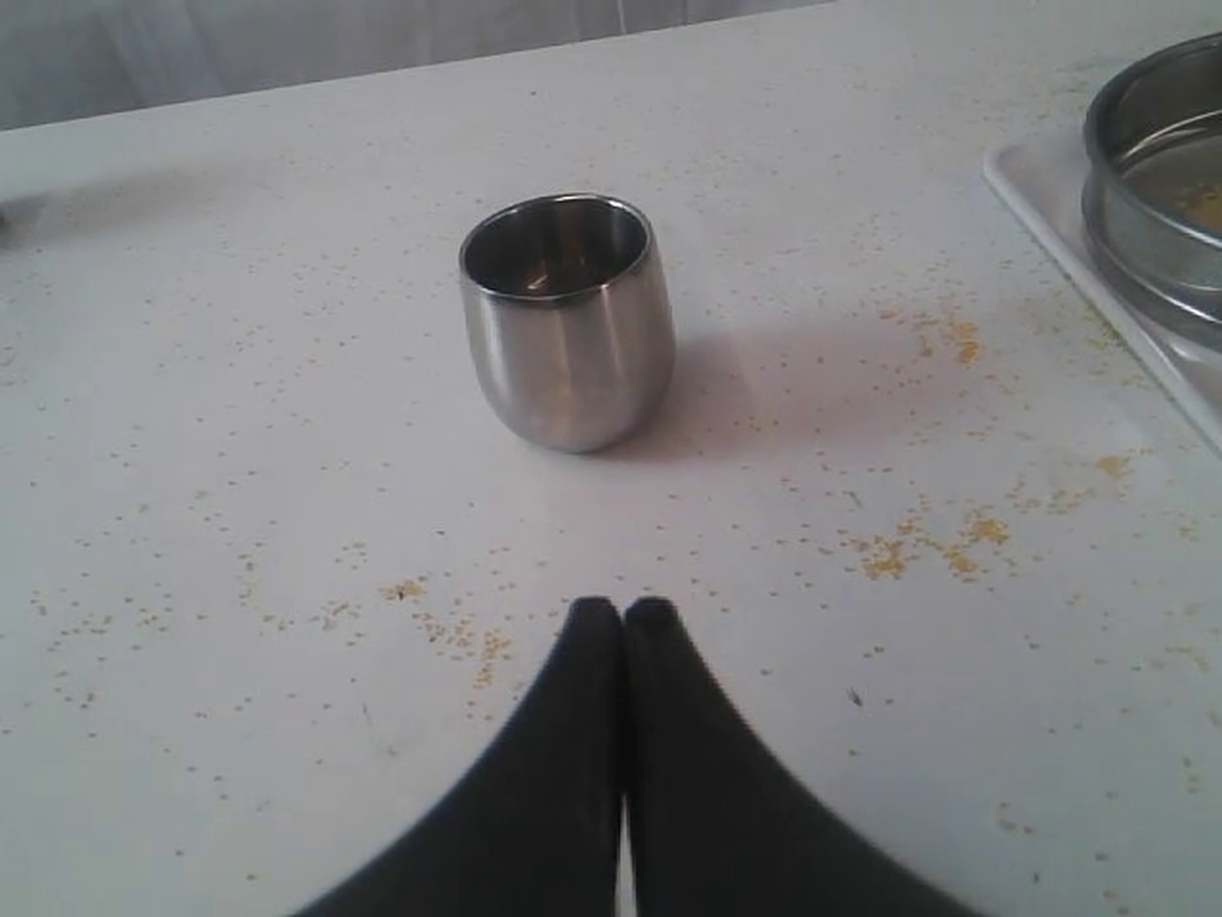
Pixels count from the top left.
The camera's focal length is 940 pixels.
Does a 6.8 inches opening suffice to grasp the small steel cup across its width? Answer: Yes
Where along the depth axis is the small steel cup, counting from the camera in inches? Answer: Estimated at 11.9 inches.
